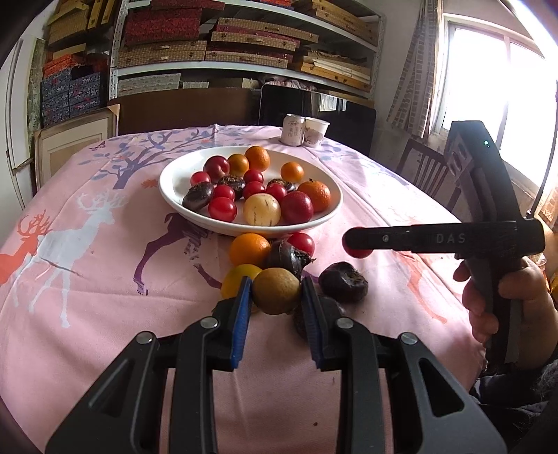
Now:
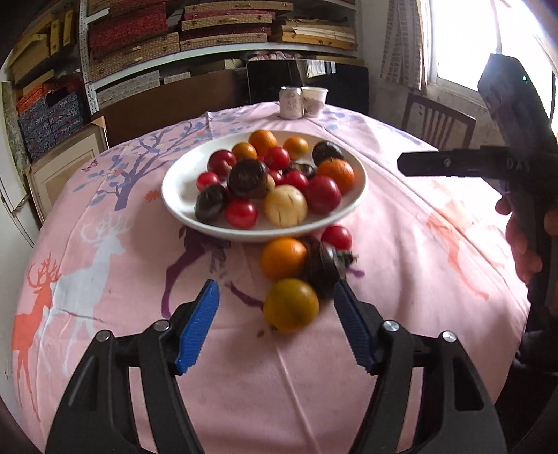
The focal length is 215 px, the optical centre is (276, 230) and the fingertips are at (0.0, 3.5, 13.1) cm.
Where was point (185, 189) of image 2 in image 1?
[179, 182]
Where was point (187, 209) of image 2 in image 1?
[177, 198]
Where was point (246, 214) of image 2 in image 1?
[226, 211]
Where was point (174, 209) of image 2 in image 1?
[167, 195]
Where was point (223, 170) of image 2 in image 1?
[216, 173]
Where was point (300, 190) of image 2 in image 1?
[277, 199]
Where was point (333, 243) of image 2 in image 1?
[294, 244]
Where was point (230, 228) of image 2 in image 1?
[209, 217]
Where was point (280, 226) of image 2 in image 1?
[253, 225]
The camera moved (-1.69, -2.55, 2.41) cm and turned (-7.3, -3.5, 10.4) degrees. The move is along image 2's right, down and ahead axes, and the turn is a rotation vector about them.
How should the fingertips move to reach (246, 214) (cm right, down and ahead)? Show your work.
Match in image 1: (226, 211)
Lens distortion: small
With the camera's turn undone = (226, 211) rotated by (7.3, 3.5, -10.4) degrees = (234, 192)
Shift in y = 192 - 214 = -22 px
Pixels from centre = 192 - 230 = -38 px
Depth = (focal length * move down - pixels from centre * move ahead) / shift = (215 * (-2.55) - (-38) * 2.41) / (-22) = (-548.25 - (-91.58)) / (-22) = -456.67 / (-22) = 20.8 cm
Right of the camera = (x - centre x) * depth / focal length = (246 - 276) * 20.8 / 215 = -2.9 cm
Down from the camera = (y - centre y) * depth / focal length = (214 - 230) * 20.8 / 215 = -1.5 cm
From the fingertips = (right, down, depth) - fingertips = (-2.9, -1.5, 20.8) - (0.0, 3.5, 13.1) = (-2.9, -5.0, 7.7) cm
Between the fingers? no
